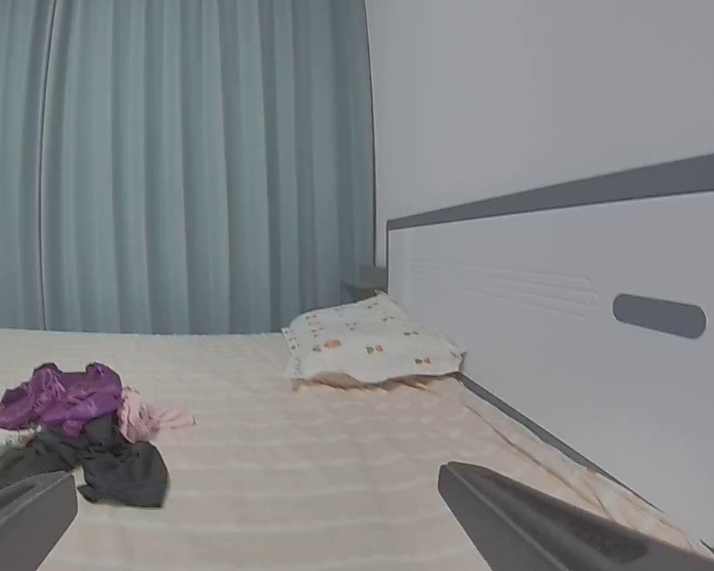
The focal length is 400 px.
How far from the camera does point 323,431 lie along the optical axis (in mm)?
741

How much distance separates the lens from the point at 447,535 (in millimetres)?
466

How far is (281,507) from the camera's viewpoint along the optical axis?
0.50 metres

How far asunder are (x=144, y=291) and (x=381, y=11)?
1742 mm

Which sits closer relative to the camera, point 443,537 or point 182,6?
point 443,537

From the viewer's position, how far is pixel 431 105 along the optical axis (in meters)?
1.24

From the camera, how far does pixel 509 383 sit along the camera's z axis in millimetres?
838

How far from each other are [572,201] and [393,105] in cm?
114.3

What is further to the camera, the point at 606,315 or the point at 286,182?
the point at 286,182

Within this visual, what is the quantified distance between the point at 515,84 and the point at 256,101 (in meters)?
1.37

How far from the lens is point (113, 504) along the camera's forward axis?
43.5 cm

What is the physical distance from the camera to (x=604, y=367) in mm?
576

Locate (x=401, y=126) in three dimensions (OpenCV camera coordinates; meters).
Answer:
(0.193, -0.618, 1.535)

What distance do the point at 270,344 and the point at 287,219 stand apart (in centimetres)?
73.4

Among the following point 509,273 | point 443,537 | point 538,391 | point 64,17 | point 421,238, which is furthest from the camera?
point 64,17

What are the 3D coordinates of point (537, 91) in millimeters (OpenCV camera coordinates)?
(366, -365, 726)

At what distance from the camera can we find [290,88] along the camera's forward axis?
72.00 inches

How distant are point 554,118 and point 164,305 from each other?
1736 mm

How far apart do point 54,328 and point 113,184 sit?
0.82m

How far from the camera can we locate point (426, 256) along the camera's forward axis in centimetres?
127.9

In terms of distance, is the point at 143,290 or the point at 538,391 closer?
the point at 538,391

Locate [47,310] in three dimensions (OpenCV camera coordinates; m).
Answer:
(-1.562, 0.137, 1.625)

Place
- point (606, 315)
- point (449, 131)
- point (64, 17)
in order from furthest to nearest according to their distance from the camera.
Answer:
point (64, 17), point (449, 131), point (606, 315)
